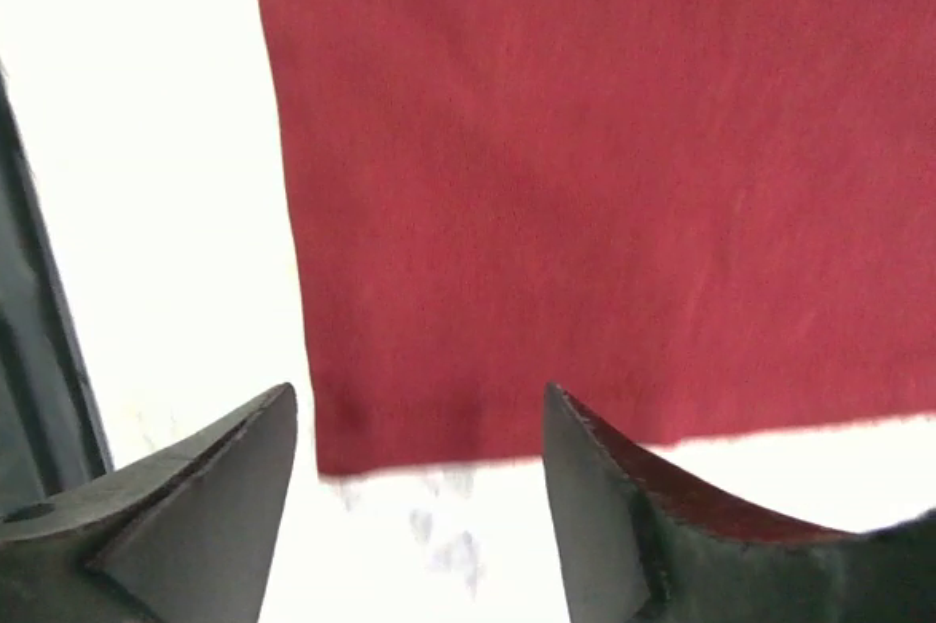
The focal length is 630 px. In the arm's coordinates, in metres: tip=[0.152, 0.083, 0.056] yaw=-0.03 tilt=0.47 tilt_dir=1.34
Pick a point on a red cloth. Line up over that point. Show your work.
Red cloth: pixel (629, 174)
Spot straight below the gripper: (406, 316)
Offset right in the image ≈ 0.066 m
Offset up in the image ≈ 0.043 m
Image right, in the arm's axes = (cos(yaw), sin(yaw)) = (cos(-0.03), sin(-0.03)) = (1.000, -0.030)
Image up, in the arm's axes = (-sin(yaw), cos(yaw)) = (0.030, 1.000)
Move = offset right × image right + offset up × image up = 0.066 × (1.000, -0.030) + 0.043 × (0.030, 1.000) = (0.067, 0.041) m
Target = tip + move = (0.152, 0.083) + (0.067, 0.041) = (0.219, 0.124) m
Distance to move = √(0.067² + 0.041²) = 0.079 m
Lined up to begin with (within 0.02 m)? 0.079 ≥ 0.02, so no
